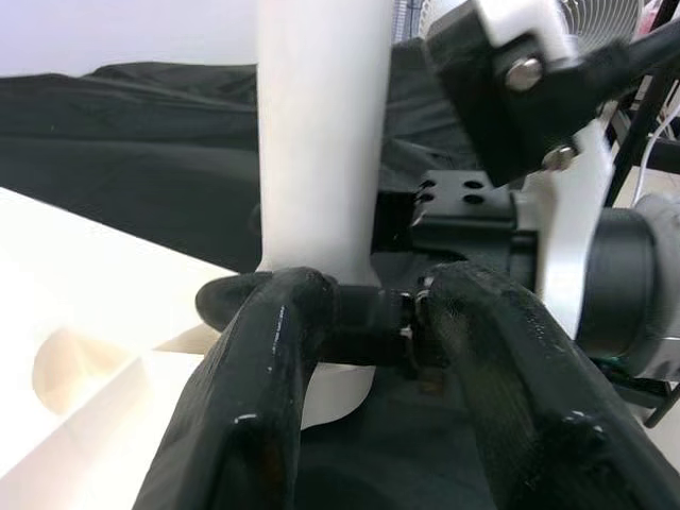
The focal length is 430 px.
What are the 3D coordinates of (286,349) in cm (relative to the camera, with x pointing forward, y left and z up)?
(6.6, 0.9, -1.5)

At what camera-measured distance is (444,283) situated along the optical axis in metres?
0.09

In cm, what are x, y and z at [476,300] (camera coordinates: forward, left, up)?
(7.6, -2.3, -0.8)

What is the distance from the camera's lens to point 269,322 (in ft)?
0.23

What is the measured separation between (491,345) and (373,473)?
10.5 centimetres

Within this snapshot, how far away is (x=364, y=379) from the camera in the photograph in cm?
16.6

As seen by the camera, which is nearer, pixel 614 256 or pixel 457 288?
pixel 457 288

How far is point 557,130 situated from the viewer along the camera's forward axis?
100mm

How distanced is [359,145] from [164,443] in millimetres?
93

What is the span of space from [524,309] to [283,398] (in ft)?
0.13

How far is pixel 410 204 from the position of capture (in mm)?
149

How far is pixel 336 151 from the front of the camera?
126 millimetres

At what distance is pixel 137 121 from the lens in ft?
1.35

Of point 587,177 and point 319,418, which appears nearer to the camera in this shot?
point 587,177

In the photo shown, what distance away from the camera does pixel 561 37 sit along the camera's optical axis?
0.304ft

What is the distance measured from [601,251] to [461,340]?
0.221 ft

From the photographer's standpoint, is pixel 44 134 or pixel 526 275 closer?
pixel 526 275

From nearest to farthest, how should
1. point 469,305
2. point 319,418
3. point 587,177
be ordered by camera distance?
point 469,305, point 587,177, point 319,418

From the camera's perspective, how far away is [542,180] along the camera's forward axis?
0.12 meters

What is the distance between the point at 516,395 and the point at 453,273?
0.04 metres

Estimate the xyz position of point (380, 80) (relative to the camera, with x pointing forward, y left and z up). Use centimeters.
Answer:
(12.6, -1.1, 5.0)

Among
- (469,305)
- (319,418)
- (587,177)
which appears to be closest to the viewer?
(469,305)

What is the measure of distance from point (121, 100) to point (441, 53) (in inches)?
17.86
